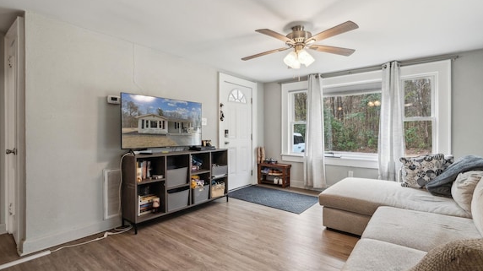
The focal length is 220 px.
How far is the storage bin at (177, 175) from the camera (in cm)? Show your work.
Opposite edges: (166, 177), (187, 177)
True span ≈ 28.5 cm
Apparent span = 187 - 166 = 21 px
Distance from the camera = focal length · true span / apparent span = 220 · 28.5 / 21 = 298.6 cm
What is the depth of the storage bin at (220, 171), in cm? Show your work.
Opposite edges: (211, 170), (227, 170)
True span ≈ 26.2 cm
Apparent span = 227 - 211 = 16 px
Distance from the camera = focal length · true span / apparent span = 220 · 26.2 / 16 = 360.2 cm
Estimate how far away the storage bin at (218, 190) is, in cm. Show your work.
Opposite edges: (218, 182), (218, 197)
True span ≈ 24.4 cm
Apparent span = 197 - 182 = 15 px
Distance from the camera = focal length · true span / apparent span = 220 · 24.4 / 15 = 357.9 cm
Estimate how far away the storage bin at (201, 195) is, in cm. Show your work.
Opposite edges: (200, 186), (200, 203)
True span ≈ 24.3 cm
Apparent span = 203 - 186 = 17 px
Distance from the camera = focal length · true span / apparent span = 220 · 24.3 / 17 = 314.5 cm
